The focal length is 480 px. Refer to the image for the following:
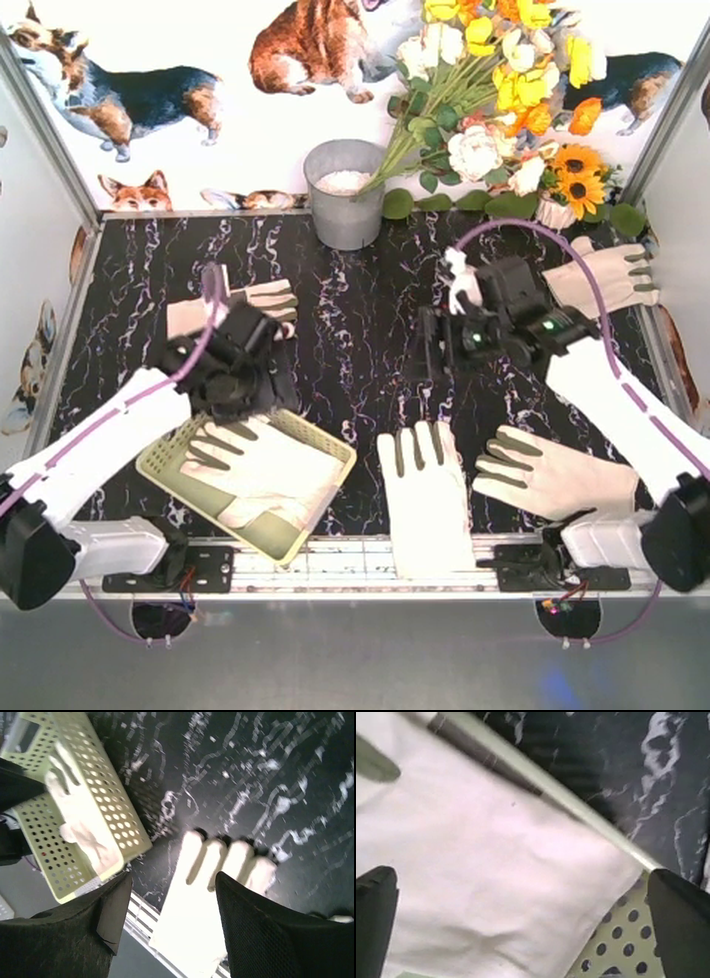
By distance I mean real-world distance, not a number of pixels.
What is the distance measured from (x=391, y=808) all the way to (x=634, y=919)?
0.157 m

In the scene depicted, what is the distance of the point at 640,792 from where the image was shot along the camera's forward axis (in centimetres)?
30.4

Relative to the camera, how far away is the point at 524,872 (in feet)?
0.942

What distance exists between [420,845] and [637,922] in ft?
0.441

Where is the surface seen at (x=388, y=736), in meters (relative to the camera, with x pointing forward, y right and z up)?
(0.224, -0.069, 0.051)

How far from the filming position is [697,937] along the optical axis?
0.365 feet

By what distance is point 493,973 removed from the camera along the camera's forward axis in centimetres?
29.6

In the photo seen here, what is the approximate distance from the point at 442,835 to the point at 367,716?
0.249 feet

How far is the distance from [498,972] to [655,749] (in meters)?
0.167

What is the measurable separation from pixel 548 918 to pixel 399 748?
14.2cm

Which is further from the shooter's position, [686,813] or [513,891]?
[686,813]

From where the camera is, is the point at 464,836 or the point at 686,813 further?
the point at 686,813

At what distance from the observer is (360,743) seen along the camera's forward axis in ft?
0.734

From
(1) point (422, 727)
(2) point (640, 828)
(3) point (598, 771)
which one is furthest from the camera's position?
(2) point (640, 828)

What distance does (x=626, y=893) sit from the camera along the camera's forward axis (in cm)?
30.2

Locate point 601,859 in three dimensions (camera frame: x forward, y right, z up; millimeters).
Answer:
(293, 41, -9)

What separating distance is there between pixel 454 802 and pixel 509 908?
79 mm

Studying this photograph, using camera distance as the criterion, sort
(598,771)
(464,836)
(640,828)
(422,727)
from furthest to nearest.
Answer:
(640,828) → (598,771) → (464,836) → (422,727)

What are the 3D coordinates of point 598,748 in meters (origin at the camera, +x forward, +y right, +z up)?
(0.283, 0.038, 0.058)

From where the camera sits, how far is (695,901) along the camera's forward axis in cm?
11.4

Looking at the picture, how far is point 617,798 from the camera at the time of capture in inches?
11.90

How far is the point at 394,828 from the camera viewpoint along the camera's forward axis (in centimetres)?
25.4
